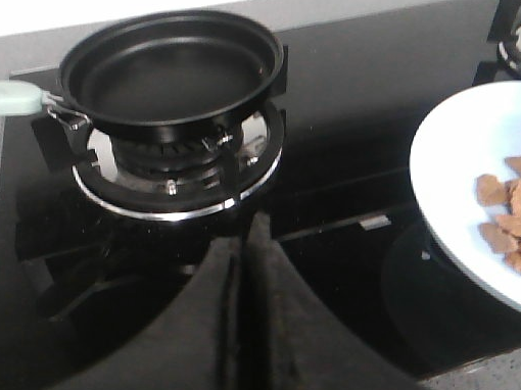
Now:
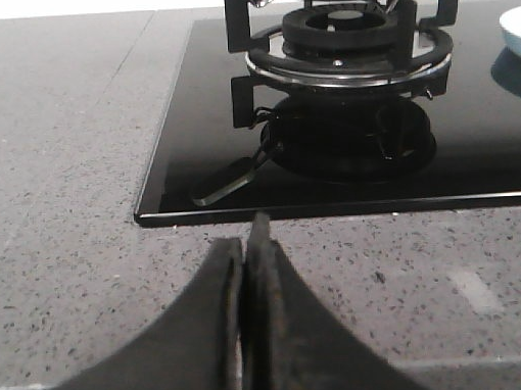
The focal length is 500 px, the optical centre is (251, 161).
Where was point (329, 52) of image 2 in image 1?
[161, 171]
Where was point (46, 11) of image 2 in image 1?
out of view
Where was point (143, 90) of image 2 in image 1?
out of view
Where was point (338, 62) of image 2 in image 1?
[172, 187]
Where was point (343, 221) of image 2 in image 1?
out of view
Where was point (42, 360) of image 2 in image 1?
out of view
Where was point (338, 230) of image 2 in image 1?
out of view
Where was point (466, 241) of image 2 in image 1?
out of view
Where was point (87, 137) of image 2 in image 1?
out of view
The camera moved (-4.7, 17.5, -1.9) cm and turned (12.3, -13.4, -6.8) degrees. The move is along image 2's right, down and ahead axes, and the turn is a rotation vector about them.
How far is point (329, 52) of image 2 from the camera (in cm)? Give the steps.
Match in image 1: (161, 171)
Lens distortion: small
With the camera's turn undone = (161, 171) rotated by (-12.3, 13.4, 6.8) degrees = (271, 276)
Parallax in y = 276 - 52 = 224 px
Pixels from centre = 276 - 161 = 115 px
Depth = (focal length * move down - pixels from centre * move ahead) / parallax = (500 * 17.5 - 115 * (-1.9)) / 224 = (8750 - (-218.5)) / 224 = 8968.5 / 224 = 40.0 cm
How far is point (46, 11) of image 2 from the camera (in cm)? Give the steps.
Match in image 1: out of view, so can't triangulate
Estimated depth ≈ 69.1 cm
